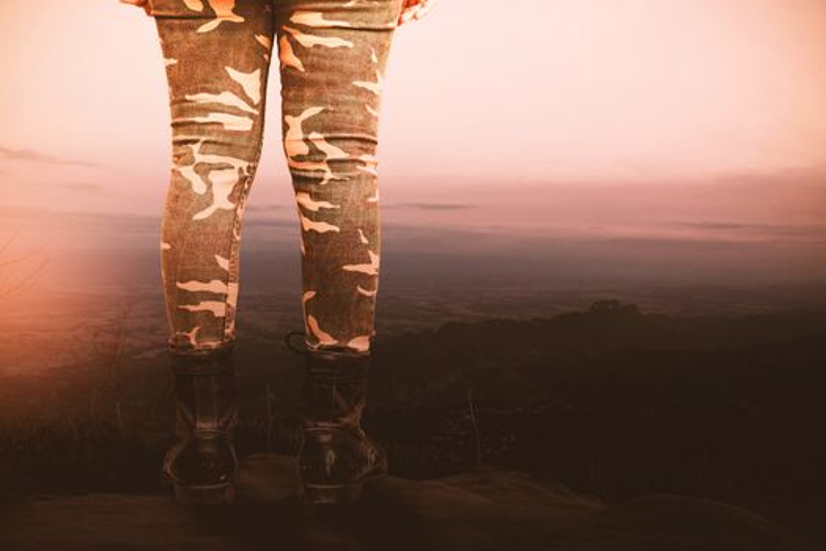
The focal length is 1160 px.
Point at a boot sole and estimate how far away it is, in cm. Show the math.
Position in the image: (337, 491)
Edge pixels: (301, 498), (386, 476)
Apparent size = sqrt((386 - 301)**2 + (498 - 476)**2) = 88 px
True size ~ 11.9 cm
Depth = focal length * true size / apparent size = 1160 * 11.9 / 88 = 156.9 cm
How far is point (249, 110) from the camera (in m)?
1.590
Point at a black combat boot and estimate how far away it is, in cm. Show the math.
Position in the image: (335, 428)
Edge pixels: (332, 348), (339, 502)
Apparent size = sqrt((339 - 332)**2 + (502 - 348)**2) = 154 px
True size ~ 21.1 cm
Depth = focal length * true size / apparent size = 1160 * 21.1 / 154 = 158.9 cm
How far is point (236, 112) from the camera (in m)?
1.579
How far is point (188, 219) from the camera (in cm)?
157.4
